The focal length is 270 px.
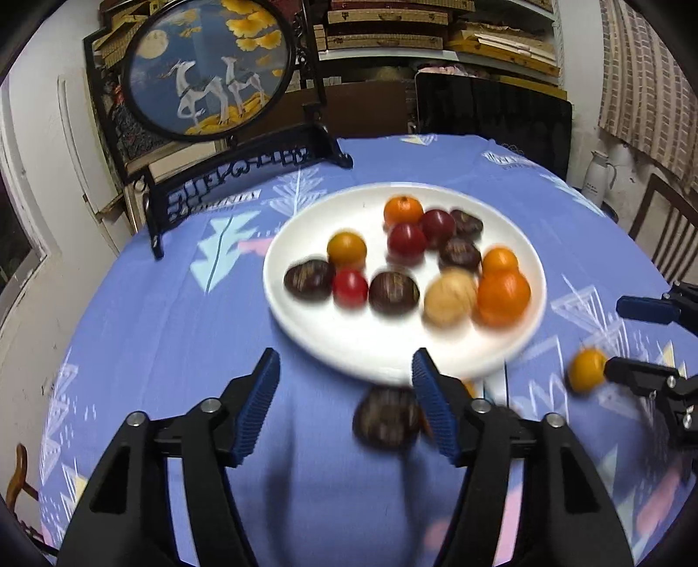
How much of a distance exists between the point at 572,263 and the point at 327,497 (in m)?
0.34

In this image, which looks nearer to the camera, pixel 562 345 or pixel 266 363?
pixel 266 363

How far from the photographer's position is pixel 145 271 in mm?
316

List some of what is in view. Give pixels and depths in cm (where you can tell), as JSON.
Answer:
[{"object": "loose orange", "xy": [587, 369]}, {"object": "black stand", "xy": [210, 70]}, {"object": "wooden chair", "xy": [668, 227]}, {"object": "white plate", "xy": [371, 349], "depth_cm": 18.9}, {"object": "dark chestnut", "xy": [386, 417], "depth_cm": 14.0}, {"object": "white jug", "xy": [600, 175]}]

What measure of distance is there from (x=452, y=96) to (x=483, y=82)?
0.19m

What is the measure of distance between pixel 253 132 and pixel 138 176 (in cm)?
86.8

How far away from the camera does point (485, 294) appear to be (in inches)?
6.89

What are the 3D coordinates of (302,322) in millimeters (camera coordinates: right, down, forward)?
(-32, 27, 198)

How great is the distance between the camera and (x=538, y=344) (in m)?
0.18

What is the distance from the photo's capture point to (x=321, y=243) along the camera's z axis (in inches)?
10.99

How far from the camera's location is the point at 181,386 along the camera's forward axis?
18.4 cm

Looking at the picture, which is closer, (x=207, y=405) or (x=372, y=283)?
(x=207, y=405)

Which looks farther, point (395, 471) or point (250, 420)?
point (395, 471)

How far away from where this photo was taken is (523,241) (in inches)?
8.73

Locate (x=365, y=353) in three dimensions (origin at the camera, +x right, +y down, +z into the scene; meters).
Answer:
(0.014, 0.047, 0.184)

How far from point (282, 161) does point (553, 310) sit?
0.49 m

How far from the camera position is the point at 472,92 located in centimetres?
86.7

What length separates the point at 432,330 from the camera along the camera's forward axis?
0.20 m
